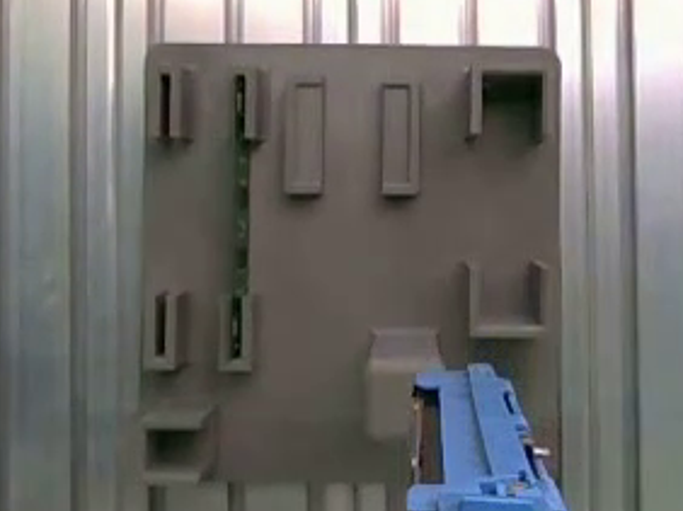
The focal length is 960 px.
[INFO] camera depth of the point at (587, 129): 0.475 metres
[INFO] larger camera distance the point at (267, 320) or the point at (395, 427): the point at (267, 320)
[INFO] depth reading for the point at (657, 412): 0.480 metres
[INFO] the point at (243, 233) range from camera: 0.474 metres
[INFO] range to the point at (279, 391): 0.482 metres
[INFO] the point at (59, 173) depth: 0.495 metres
